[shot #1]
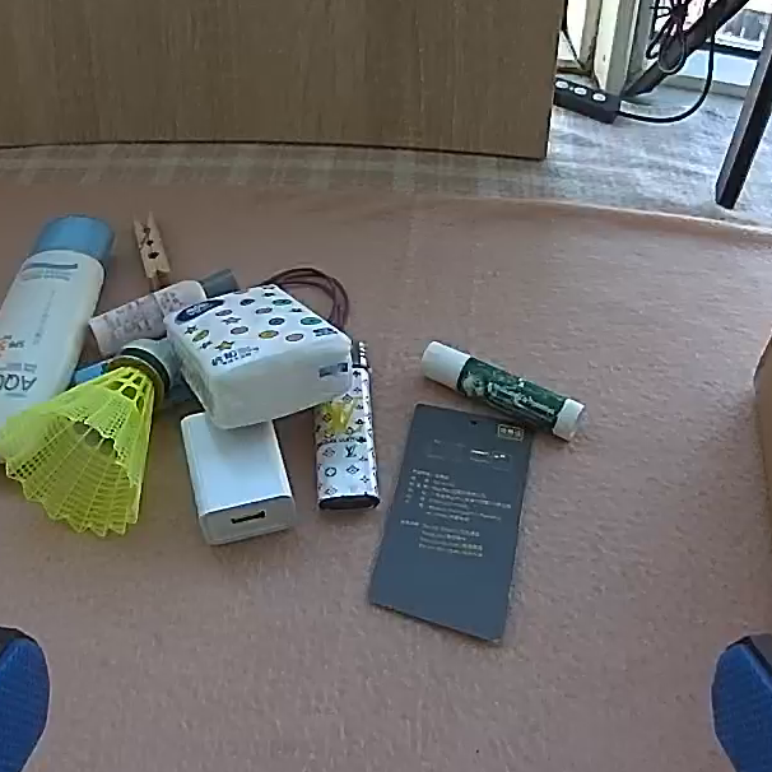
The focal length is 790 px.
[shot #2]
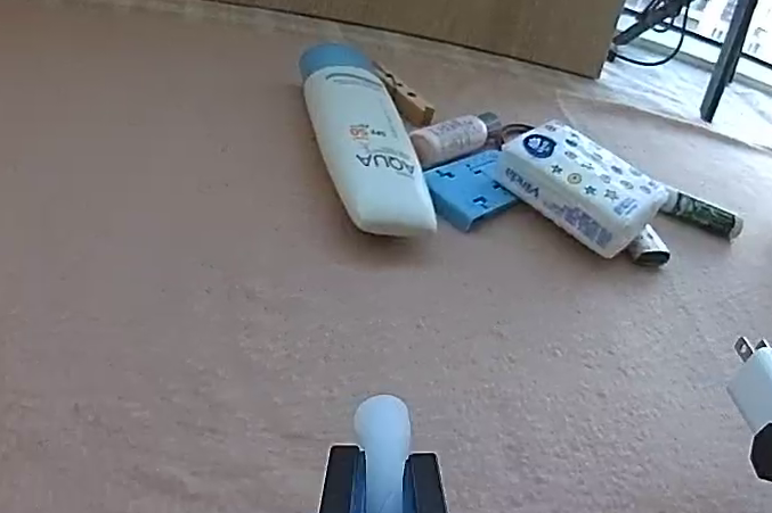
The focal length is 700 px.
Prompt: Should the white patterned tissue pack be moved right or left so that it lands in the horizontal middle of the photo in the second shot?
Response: Left

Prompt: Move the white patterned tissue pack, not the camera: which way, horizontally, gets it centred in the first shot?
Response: Right

